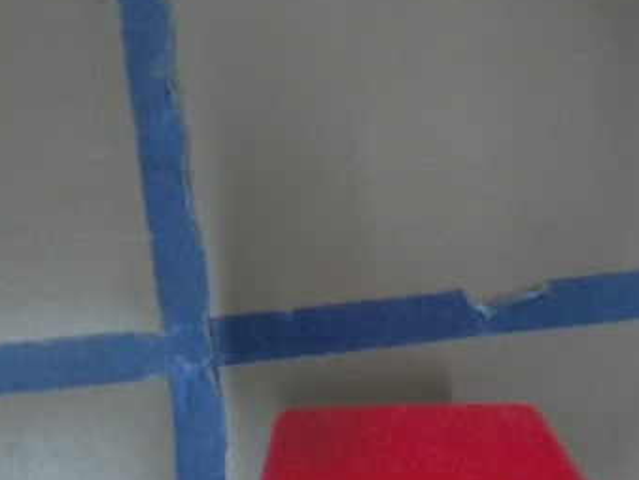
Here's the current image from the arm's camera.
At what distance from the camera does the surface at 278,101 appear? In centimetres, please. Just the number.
16

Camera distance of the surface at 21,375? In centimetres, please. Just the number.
17

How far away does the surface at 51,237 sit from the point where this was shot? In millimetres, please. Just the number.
166

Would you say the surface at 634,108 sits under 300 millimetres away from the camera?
Yes.

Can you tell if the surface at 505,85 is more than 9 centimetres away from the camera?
Yes.

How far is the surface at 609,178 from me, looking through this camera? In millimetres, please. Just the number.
167

